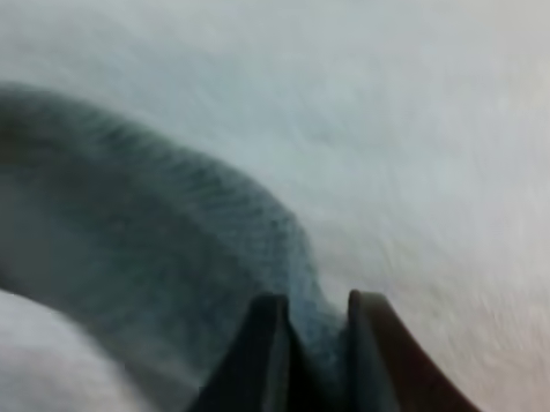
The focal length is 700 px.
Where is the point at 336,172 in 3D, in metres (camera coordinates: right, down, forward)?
(0.040, -0.022, 0.455)

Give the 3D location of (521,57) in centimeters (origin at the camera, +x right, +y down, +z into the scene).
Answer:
(16.9, -10.2, 48.3)

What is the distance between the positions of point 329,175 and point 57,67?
0.207 meters

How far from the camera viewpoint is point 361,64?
1.593 ft

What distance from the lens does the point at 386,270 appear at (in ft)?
1.404

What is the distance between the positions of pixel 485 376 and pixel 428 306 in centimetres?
5.0

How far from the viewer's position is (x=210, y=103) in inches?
18.82

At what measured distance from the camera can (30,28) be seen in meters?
0.507

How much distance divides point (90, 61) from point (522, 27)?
30.3cm

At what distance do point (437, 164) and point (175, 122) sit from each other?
176 millimetres

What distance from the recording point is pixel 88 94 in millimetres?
484

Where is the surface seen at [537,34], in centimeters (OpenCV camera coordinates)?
(18.3, -12.0, 48.9)

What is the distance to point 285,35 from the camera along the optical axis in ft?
1.631

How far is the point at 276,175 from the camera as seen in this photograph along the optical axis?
455 mm

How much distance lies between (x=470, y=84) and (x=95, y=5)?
10.76 inches

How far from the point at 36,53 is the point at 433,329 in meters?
0.328

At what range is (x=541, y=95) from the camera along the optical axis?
0.471 metres

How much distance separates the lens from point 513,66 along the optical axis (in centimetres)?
48.0
